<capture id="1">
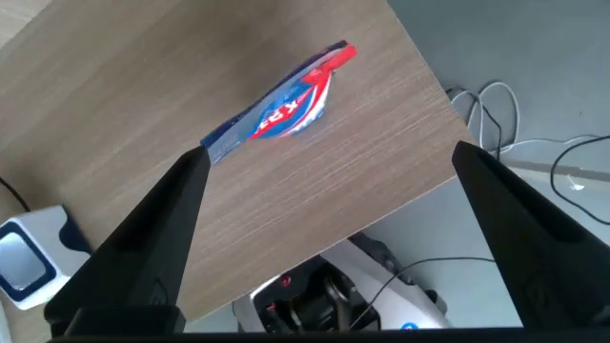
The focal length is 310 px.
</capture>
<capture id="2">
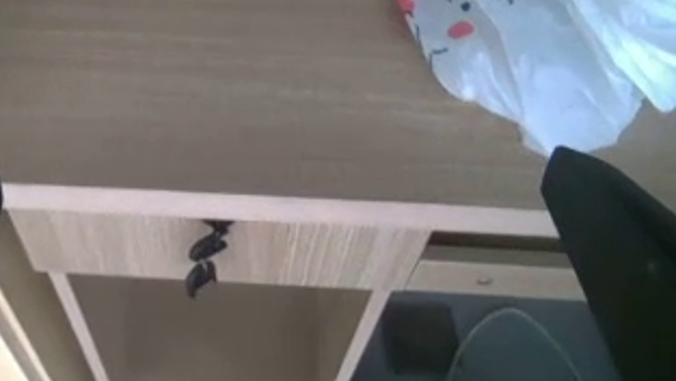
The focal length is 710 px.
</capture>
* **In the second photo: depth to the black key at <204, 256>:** 469 millimetres.
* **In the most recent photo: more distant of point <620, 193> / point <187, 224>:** Point <187, 224>.
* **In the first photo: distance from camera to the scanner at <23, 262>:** 396 millimetres.
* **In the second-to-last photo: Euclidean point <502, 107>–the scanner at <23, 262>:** 1225 millimetres.
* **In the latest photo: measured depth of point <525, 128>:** 462 millimetres.
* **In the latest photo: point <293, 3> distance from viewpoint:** 524 millimetres.
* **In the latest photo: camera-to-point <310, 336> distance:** 1008 millimetres.
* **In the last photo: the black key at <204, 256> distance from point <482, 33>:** 224 millimetres.
